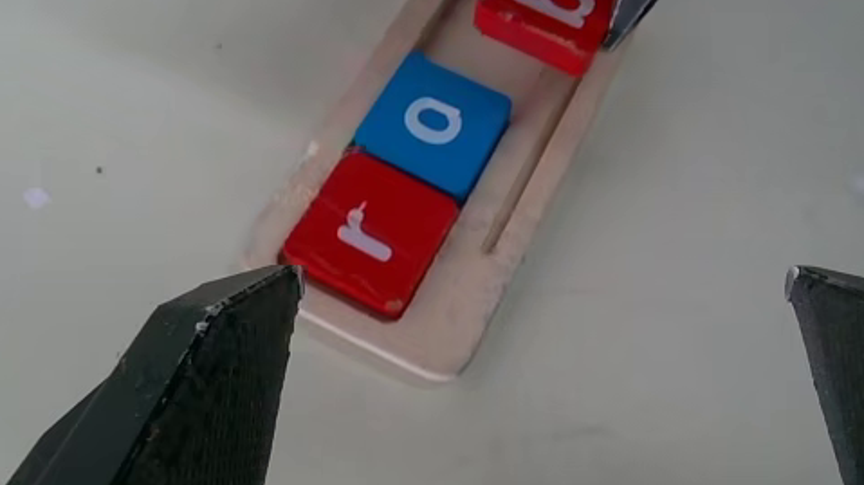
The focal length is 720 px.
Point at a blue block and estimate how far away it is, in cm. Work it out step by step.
Position in the image: (435, 123)
Edges: (382, 95), (491, 153)
Size in the image = sqrt((491 - 382)^2 + (153 - 95)^2) = 123 px
Physical size ≈ 3.2 cm
Distance = focal length * physical size / size in the image = 720 * 3.2 / 123 = 18.7 cm
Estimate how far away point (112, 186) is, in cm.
17.7
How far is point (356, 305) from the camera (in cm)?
16.6
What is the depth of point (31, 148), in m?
0.180
